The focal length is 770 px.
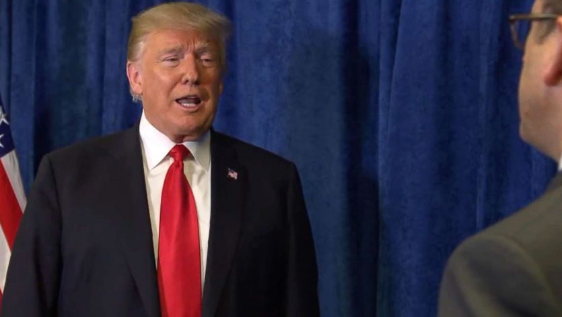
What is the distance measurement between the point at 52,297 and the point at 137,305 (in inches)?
8.9

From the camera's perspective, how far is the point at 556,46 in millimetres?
879

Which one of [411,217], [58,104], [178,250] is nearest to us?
[178,250]

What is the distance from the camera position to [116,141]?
2.03m

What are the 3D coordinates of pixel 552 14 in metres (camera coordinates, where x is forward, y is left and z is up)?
(0.88, -0.31, 0.16)

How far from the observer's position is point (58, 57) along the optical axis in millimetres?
2877

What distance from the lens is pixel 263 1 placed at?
8.31 feet

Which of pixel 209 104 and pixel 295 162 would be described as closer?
pixel 209 104

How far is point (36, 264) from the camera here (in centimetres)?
186

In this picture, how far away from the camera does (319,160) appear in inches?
94.6

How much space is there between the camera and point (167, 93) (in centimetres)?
201

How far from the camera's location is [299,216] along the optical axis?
205cm

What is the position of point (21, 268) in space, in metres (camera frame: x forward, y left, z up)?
(1.86, 0.62, -0.27)

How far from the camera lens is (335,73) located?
2361 mm

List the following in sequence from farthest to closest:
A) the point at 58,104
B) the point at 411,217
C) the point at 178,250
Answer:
the point at 58,104
the point at 411,217
the point at 178,250

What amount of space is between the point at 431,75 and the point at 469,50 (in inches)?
5.0

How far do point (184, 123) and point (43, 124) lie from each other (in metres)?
1.10

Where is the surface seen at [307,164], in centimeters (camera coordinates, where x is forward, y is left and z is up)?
(243, -8, -2)

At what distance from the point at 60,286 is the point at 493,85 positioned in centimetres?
125

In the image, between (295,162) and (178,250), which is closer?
(178,250)

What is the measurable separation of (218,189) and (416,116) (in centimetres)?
63

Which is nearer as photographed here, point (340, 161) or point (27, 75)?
point (340, 161)

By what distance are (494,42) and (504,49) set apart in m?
0.04
